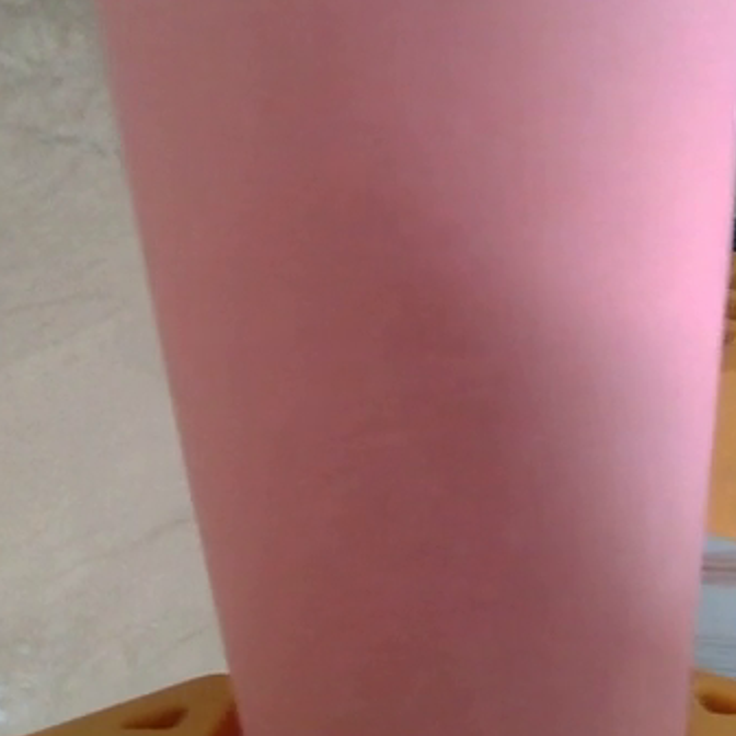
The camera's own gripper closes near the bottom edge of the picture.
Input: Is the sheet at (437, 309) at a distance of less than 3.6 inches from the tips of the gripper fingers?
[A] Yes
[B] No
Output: A
